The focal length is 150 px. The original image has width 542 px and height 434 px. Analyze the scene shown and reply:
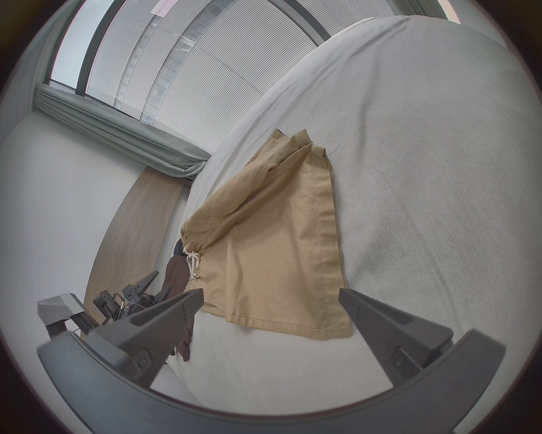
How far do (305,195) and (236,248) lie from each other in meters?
0.18

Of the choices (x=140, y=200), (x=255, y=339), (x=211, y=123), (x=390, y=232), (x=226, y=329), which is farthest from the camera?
(x=211, y=123)

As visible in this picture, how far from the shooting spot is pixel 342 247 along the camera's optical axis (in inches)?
5.82

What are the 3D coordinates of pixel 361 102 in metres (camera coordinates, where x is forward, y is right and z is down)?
(0.186, 0.156, -0.197)

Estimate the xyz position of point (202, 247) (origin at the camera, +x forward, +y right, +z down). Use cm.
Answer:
(39.7, -19.9, 8.9)

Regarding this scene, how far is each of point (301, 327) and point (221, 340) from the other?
195mm

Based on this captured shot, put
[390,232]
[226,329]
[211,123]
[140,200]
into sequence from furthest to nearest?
[211,123], [140,200], [226,329], [390,232]

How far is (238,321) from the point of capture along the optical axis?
0.629 feet

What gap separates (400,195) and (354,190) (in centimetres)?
5.3

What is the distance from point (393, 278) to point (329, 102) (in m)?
0.34

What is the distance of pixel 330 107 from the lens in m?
0.24

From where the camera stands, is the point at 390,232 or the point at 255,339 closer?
the point at 390,232

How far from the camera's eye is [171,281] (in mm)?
451

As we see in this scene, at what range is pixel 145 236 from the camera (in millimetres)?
802

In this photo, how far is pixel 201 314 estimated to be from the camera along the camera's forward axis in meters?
0.31

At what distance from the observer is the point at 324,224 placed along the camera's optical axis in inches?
6.23

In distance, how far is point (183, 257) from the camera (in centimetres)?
48.9

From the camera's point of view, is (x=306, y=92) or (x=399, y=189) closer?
(x=399, y=189)

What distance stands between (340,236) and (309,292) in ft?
0.23

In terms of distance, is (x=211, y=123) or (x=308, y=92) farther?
(x=211, y=123)

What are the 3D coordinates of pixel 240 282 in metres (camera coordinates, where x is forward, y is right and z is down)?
(0.239, -0.053, 0.112)

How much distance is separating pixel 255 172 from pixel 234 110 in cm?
115.9

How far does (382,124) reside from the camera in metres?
0.15
